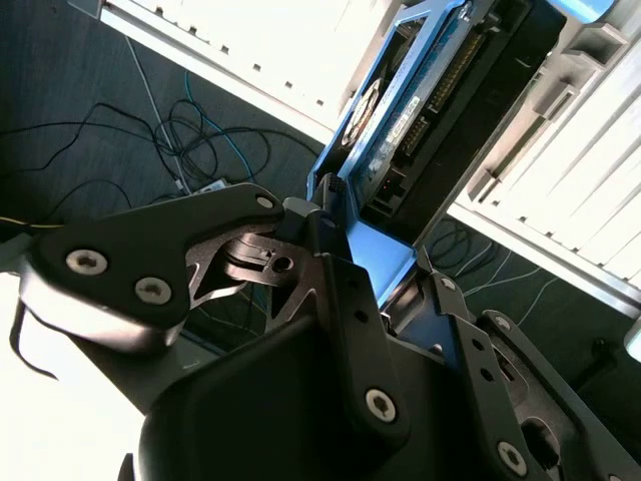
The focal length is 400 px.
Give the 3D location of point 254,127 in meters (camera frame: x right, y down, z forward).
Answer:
(-0.213, -0.369, 1.317)

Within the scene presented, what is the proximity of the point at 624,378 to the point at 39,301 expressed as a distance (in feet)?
6.533

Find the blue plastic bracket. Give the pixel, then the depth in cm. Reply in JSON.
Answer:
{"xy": [386, 252], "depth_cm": 13.2}

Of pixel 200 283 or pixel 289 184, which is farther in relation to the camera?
pixel 289 184

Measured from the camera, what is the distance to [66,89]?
1334 mm

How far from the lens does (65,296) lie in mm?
63

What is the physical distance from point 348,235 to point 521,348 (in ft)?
0.202

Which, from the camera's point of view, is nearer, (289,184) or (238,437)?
(238,437)

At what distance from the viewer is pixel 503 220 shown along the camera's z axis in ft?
1.583

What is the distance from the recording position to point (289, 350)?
0.249 ft

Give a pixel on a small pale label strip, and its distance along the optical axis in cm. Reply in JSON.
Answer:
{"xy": [406, 124], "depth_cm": 13.0}

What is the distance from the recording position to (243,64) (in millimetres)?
438

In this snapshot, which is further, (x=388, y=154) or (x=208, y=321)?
(x=208, y=321)

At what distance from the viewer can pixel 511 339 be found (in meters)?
0.114

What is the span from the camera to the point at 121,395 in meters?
0.061

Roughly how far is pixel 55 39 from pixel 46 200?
1.998ft

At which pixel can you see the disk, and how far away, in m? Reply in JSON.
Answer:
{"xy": [421, 111], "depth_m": 0.124}

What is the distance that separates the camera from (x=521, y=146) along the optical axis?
424mm

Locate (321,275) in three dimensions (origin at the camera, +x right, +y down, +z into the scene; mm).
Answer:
(0, 9, 94)

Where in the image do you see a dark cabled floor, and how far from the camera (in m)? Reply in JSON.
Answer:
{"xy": [121, 100], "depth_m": 1.329}
